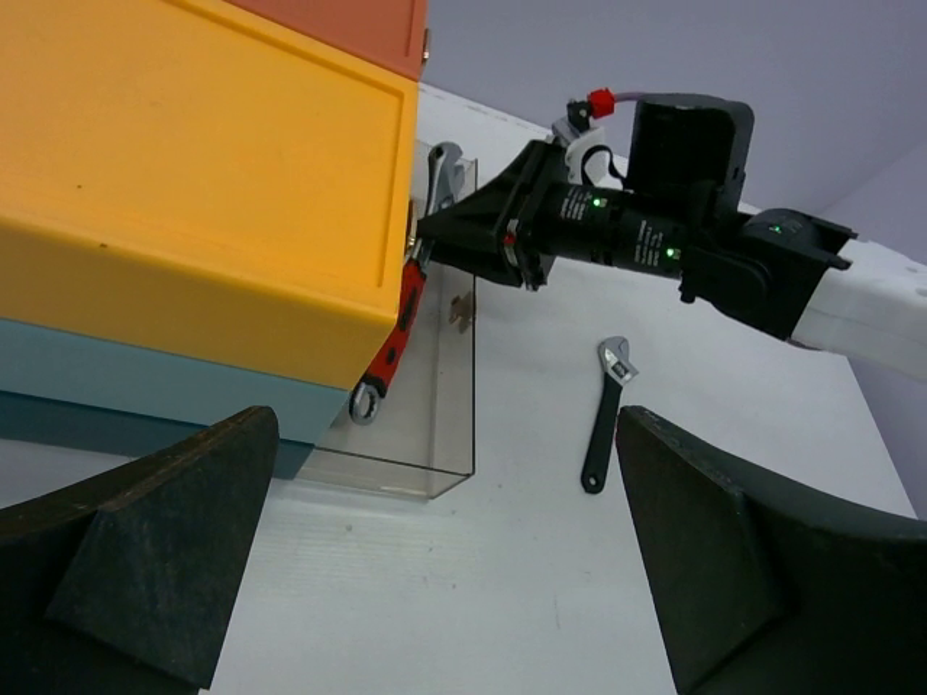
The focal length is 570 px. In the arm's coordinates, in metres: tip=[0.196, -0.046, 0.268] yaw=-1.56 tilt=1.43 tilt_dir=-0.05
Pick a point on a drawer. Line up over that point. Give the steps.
Drawer: pixel (207, 162)
Where the gripper would land: (284, 579)
Offset right in the image ~ -0.082 m
Offset up in the image ~ 0.120 m
Image right, in the arm's axes = (cos(yaw), sin(yaw)) = (cos(-1.56), sin(-1.56)) = (0.011, -1.000)
Image up, in the arm's axes = (-sin(yaw), cos(yaw)) = (1.000, 0.011)
Move = offset right * image right + offset up * image up = -0.082 * (0.011, -1.000) + 0.120 * (1.000, 0.011) = (0.119, 0.083) m
Target = tip + move = (0.196, -0.046) + (0.119, 0.083) = (0.315, 0.037) m
Distance to move = sqrt(0.119**2 + 0.083**2) = 0.145 m
Lined up before the move (within 0.02 m)? 0.145 >= 0.02, so no
